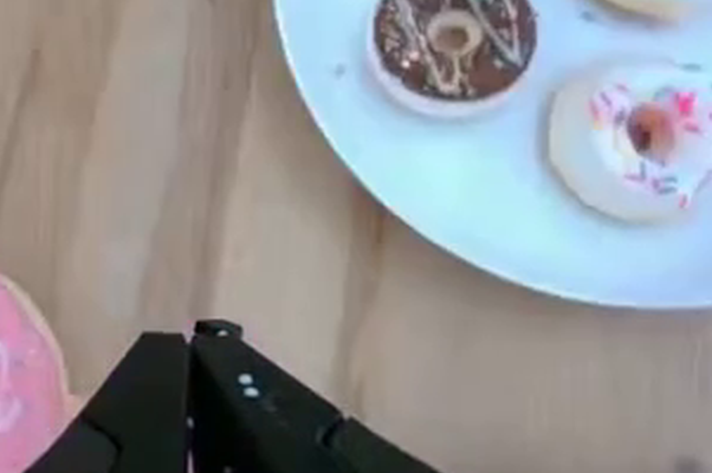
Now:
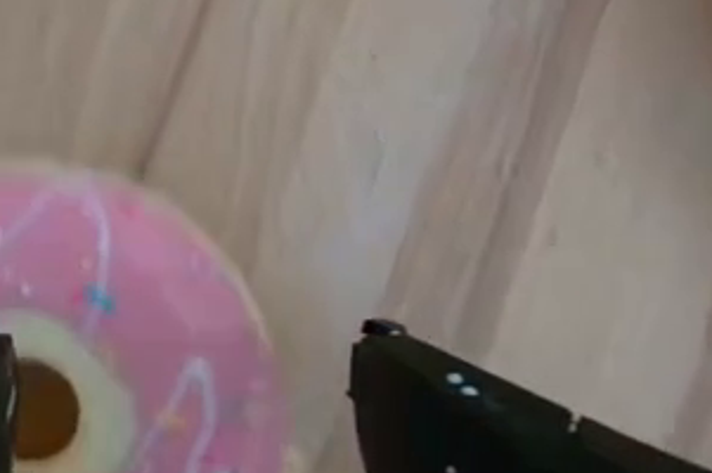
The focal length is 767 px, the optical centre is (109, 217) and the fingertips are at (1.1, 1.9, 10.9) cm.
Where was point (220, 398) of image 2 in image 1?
[10, 361]
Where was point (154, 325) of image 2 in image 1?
out of view
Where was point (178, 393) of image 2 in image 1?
out of view
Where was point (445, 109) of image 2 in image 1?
[158, 192]
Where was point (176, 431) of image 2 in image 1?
out of view
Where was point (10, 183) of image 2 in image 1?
out of view
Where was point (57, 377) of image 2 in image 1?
out of view
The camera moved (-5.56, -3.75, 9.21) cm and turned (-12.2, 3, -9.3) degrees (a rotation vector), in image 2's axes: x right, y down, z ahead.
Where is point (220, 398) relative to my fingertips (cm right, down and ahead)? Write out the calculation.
In image 1: (10, 361)
Lens distortion: small
With the camera's turn undone = (10, 361) rotated by (12.2, -3, 9.3) degrees = (-38, 176)
Disparity in x = -38 - 220 = -258 px
Pixels from centre = -38 - 109 = -147 px
Depth = (focal length · move right - pixels from centre · move ahead) / disparity = (767 · (-5.56) - (-147) · 9.21) / (-258) = (-4264.52 - (-1353.87)) / (-258) = -2910.65 / (-258) = 11.3 cm
Right of the camera = (x - centre x) · depth / focal length = (220 - 109) · 11.3 / 767 = 1.6 cm
Down from the camera = (y - centre y) · depth / focal length = (398 - 217) · 11.3 / 767 = 2.7 cm
Offset = (right, down, depth) - fingertips = (1.6, 2.7, 11.3) - (1.1, 1.9, 10.9) = (0.5, 0.8, 0.4) cm
Would closing now pinch that exact spot? yes
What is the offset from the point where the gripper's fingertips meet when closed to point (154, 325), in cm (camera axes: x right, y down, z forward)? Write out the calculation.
In image 1: out of view, so can't triangulate
Estimated depth ≈ 11.5 cm
Right of the camera = (x - centre x) · depth / focal length = (154 - 109) · 11.5 / 767 = 0.7 cm
Down from the camera = (y - centre y) · depth / focal length = (325 - 217) · 11.5 / 767 = 1.6 cm
Offset = (right, down, depth) - fingertips = (0.7, 1.6, 11.5) - (1.1, 1.9, 10.9) = (-0.4, -0.3, 0.6) cm
Would closing now pinch that exact spot? maybe
